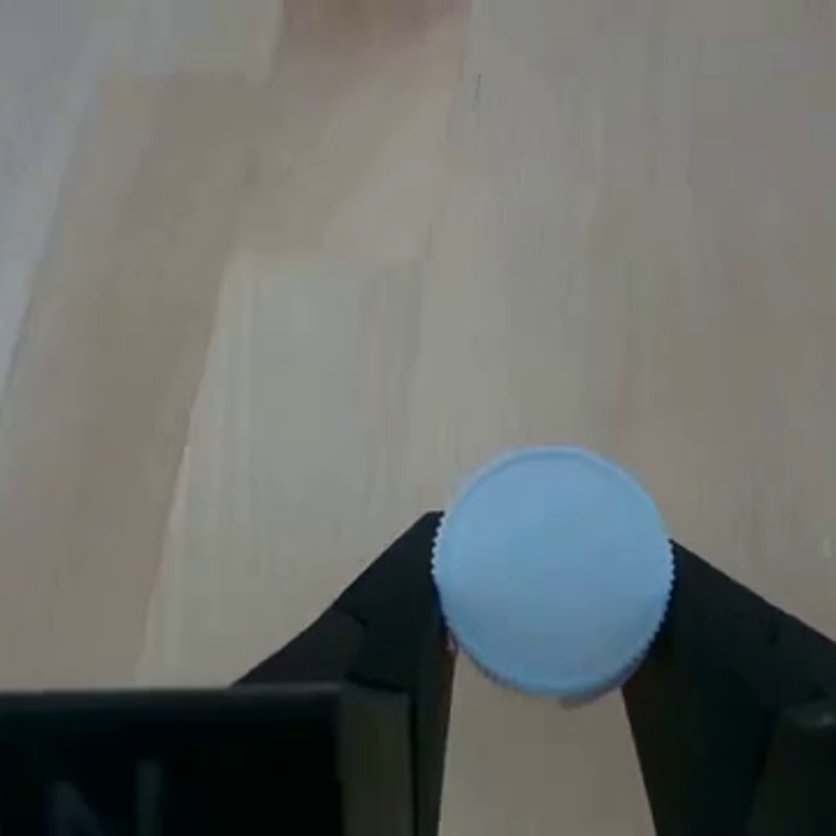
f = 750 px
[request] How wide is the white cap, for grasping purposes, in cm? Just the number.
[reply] 2.6
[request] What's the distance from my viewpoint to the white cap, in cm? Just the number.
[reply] 8.3
